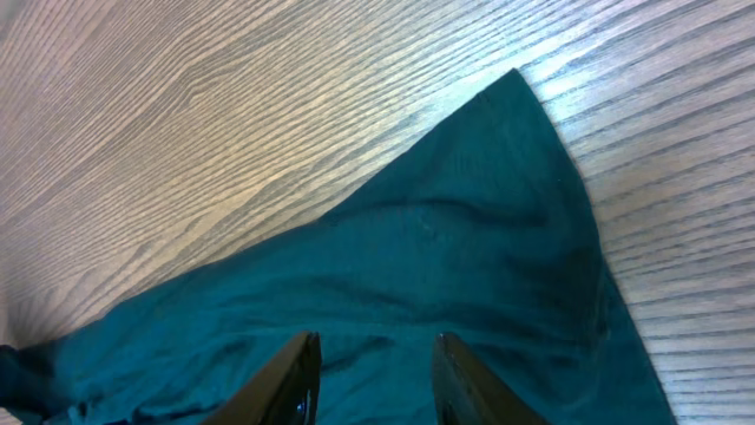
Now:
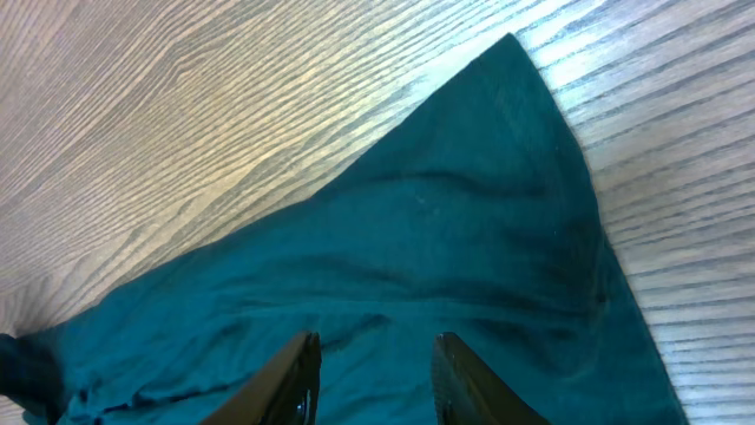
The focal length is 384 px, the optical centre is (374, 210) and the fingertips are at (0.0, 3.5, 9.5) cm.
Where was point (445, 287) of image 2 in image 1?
[448, 311]
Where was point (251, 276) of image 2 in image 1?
[257, 295]
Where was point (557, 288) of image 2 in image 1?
[559, 315]
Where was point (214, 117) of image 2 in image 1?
[224, 138]
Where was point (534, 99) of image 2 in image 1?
[538, 131]
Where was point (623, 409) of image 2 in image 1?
out of view
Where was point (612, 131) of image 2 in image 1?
[613, 164]
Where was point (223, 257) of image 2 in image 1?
[229, 275]
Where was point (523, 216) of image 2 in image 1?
[525, 244]
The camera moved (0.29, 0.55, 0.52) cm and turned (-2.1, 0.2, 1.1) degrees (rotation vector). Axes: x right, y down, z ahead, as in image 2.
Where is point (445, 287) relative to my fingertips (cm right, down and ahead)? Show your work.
Same point in image 1: (448, 311)
Lens distortion: small
Without the rotation = (448, 311) rotated by (2.1, -0.2, -1.1) degrees = (448, 295)
Disparity in y = 295 − 287 = 8 px, too small to triangulate
Estimated depth ≈ 21.3 cm
Right of the camera = (x − centre x) × depth ÷ focal length = (445 − 374) × 21.3 ÷ 384 = 3.9 cm
Down from the camera = (y − centre y) × depth ÷ focal length = (287 − 210) × 21.3 ÷ 384 = 4.3 cm
Offset = (right, down, depth) − fingertips = (3.9, 4.3, 21.3) − (0.0, 3.5, 9.5) = (3.9, 0.8, 11.8) cm
Would the fingertips close on that exact spot? no
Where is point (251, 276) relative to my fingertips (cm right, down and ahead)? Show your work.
Same point in image 1: (257, 295)
Lens distortion: small
Without the rotation = (257, 295) rotated by (2.1, -0.2, -1.1) degrees = (258, 283)
Disparity in x = 258 − 251 = 7 px, too small to triangulate
Estimated depth ≈ 26.3 cm
Right of the camera = (x − centre x) × depth ÷ focal length = (251 − 374) × 26.3 ÷ 384 = -8.4 cm
Down from the camera = (y − centre y) × depth ÷ focal length = (276 − 210) × 26.3 ÷ 384 = 4.5 cm
Offset = (right, down, depth) − fingertips = (-8.4, 4.5, 26.3) − (0.0, 3.5, 9.5) = (-8.4, 1.0, 16.8) cm
Would the fingertips close on that exact spot? no
